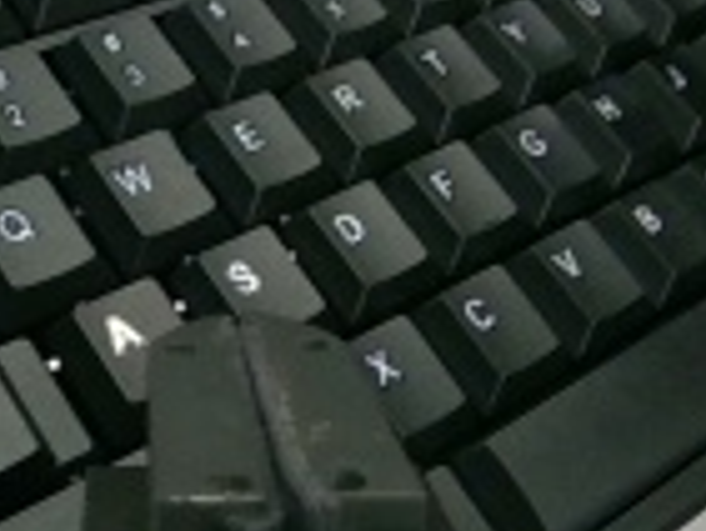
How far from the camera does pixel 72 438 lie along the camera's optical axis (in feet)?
0.394

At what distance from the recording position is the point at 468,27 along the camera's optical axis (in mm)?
187

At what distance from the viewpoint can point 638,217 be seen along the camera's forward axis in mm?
174

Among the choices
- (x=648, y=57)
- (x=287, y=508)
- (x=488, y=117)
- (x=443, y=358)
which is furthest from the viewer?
(x=648, y=57)

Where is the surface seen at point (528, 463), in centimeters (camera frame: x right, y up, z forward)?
(2.2, -2.5, 14.3)

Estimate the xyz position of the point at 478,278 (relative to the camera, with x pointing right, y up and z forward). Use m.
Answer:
(0.016, -0.002, 0.156)

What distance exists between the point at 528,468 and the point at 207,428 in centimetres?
6.8

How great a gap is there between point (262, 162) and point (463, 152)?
0.033 m

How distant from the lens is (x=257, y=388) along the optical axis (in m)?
0.092

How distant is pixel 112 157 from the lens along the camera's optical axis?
141 mm

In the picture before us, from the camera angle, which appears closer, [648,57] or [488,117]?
[488,117]

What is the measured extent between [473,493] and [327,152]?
0.053 m

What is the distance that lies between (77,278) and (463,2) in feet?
0.292

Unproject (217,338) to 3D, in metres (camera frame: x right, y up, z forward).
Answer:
(-0.013, -0.007, 0.101)

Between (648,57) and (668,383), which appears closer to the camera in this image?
(668,383)

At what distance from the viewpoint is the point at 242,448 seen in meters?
0.083

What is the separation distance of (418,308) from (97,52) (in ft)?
0.185

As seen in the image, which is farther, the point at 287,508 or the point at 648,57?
the point at 648,57

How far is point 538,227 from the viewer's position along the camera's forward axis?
0.559 ft

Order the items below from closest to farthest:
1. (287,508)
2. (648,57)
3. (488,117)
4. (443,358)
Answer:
(287,508) → (443,358) → (488,117) → (648,57)

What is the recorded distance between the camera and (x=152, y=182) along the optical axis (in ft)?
0.465

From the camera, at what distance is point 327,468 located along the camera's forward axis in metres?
0.079

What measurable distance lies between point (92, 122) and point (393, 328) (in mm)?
50
